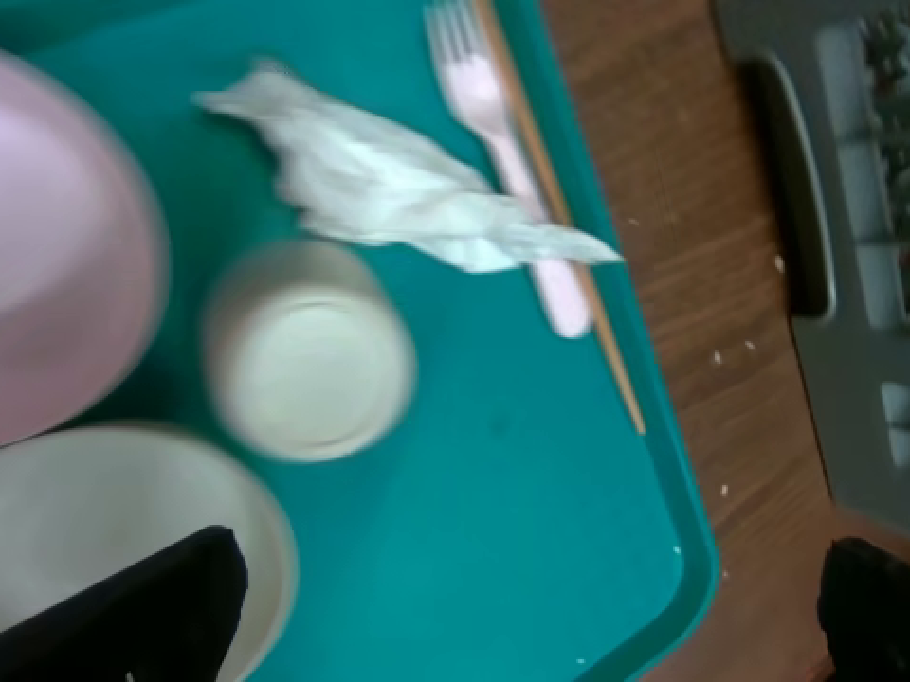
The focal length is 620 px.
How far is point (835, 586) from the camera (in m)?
0.09
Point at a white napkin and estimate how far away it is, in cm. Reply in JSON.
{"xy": [383, 190], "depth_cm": 24.1}
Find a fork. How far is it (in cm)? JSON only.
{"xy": [471, 86], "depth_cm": 26.3}
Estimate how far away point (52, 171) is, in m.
0.21
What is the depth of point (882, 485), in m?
0.39
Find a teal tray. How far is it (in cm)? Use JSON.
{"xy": [509, 557], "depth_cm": 32.8}
